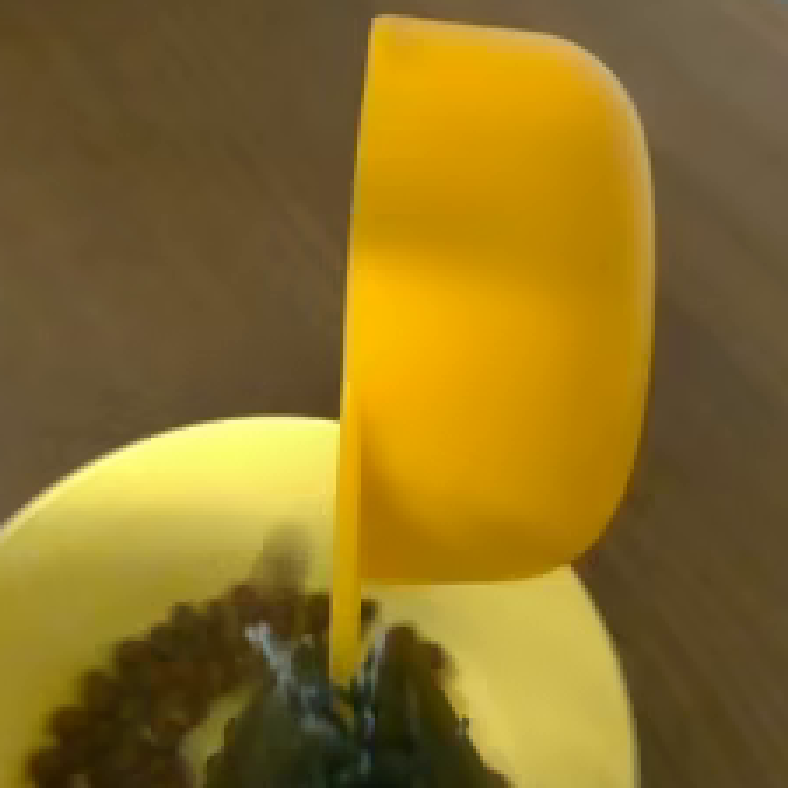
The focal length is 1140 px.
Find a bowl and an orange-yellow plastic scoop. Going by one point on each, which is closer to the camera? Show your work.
Bowl: pixel (138, 541), depth ≈ 22.3 cm
Orange-yellow plastic scoop: pixel (502, 194), depth ≈ 10.1 cm
Comparison: 10.1 < 22.3
Closer: orange-yellow plastic scoop
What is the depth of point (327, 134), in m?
0.405
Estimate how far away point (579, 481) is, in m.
0.102
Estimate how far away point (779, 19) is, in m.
0.458
